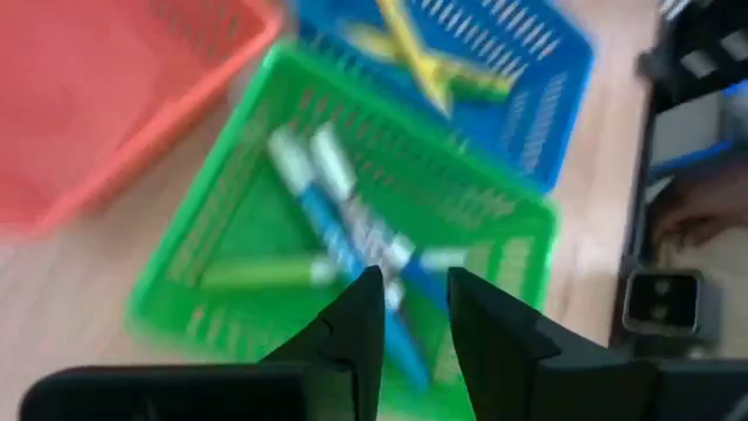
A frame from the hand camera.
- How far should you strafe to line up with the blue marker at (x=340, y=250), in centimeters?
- 3 cm left
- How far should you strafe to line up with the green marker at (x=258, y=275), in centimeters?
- 6 cm left
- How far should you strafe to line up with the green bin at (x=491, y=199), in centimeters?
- 5 cm right
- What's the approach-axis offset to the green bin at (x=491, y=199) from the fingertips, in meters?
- 0.08 m
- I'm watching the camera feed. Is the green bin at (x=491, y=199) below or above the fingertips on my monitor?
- Above
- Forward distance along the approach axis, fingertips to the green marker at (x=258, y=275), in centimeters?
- 5 cm
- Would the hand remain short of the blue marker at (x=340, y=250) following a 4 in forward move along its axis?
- No
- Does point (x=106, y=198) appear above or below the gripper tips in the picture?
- Above
